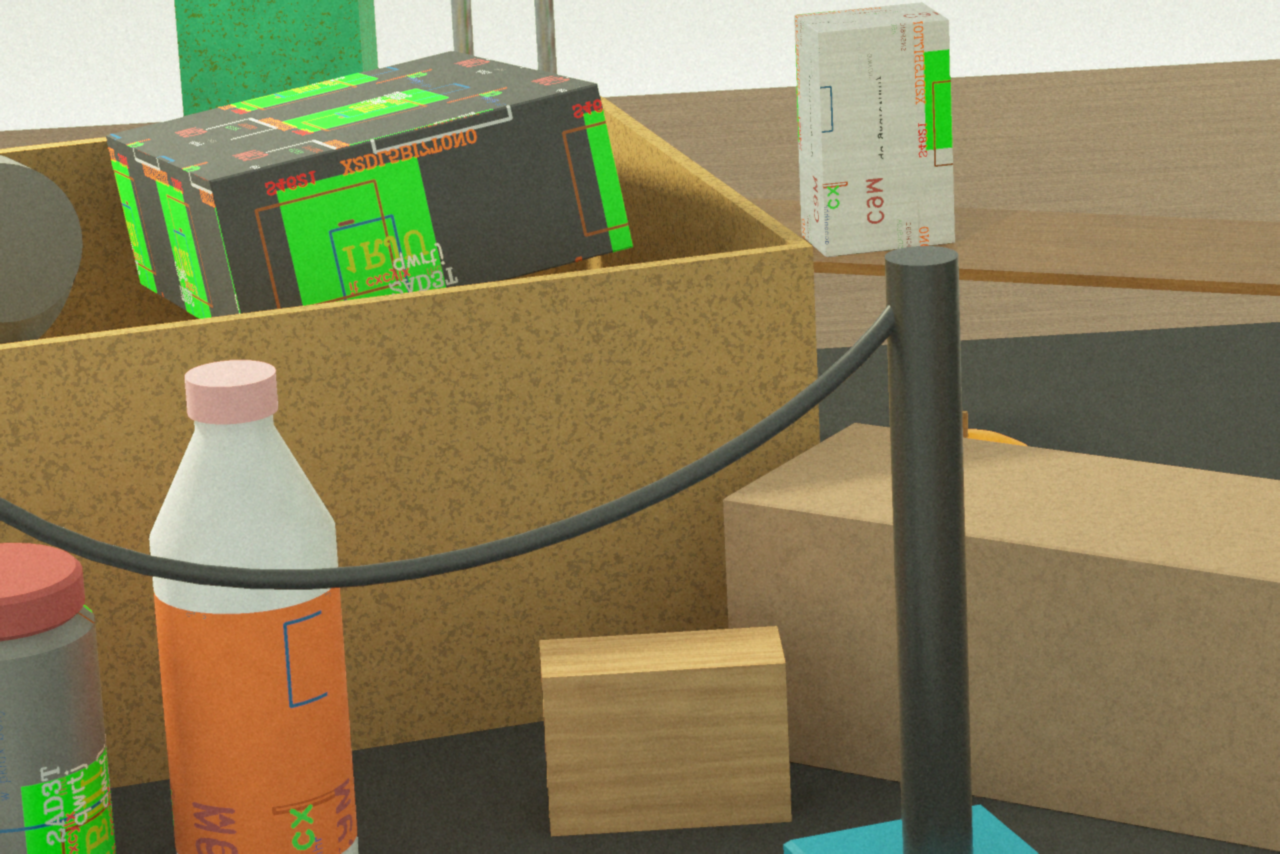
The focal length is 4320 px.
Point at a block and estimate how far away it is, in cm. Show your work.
Location: (666, 730)
Endpoints: (545, 738), (787, 723)
Size in the image = √((787 − 545)² + (738 − 723)²) = 242 px
Physical size ≈ 8.4 cm
Distance = focal length × physical size / size in the image = 4320 × 8.4 / 242 = 150.0 cm
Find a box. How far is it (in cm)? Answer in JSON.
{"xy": [371, 187], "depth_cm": 159.5}
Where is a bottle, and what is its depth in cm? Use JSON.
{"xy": [251, 645], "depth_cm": 142.7}
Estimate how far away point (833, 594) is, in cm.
153.4
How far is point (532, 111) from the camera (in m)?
1.609
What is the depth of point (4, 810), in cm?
142.8
